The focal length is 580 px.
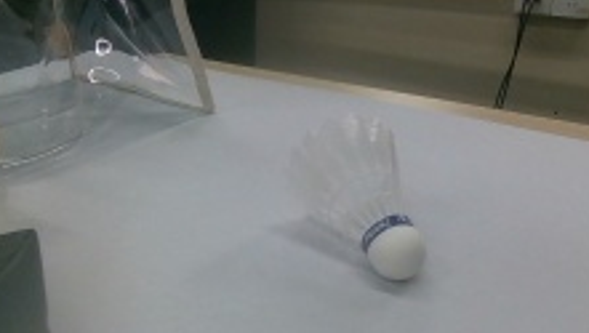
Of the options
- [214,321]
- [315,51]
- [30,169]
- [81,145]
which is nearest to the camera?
[214,321]

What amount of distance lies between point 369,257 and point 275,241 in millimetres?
54

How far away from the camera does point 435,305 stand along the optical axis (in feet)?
0.801

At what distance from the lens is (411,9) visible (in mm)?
1667

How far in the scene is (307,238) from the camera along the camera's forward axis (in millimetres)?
297

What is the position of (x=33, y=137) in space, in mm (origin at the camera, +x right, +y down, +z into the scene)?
(-200, -22, 438)

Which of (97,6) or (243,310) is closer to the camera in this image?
(243,310)

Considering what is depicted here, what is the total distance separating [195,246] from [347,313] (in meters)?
0.090

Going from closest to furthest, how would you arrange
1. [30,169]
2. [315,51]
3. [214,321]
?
1. [214,321]
2. [30,169]
3. [315,51]

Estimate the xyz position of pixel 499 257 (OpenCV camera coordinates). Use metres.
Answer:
(0.099, 0.044, 0.280)

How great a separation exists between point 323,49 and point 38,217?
163.1cm

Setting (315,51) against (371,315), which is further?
(315,51)

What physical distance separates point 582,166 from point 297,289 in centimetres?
22.8

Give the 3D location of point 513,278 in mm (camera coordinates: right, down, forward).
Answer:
(99, 51, 262)

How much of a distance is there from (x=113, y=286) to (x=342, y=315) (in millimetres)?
105

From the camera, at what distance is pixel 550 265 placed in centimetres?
27.3

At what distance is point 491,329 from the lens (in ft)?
0.752

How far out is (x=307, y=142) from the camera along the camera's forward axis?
0.292m

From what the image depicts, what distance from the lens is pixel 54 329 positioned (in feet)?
0.749

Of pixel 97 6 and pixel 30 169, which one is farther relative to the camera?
pixel 97 6

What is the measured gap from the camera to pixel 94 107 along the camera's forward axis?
0.506 meters

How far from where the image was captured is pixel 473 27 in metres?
1.580
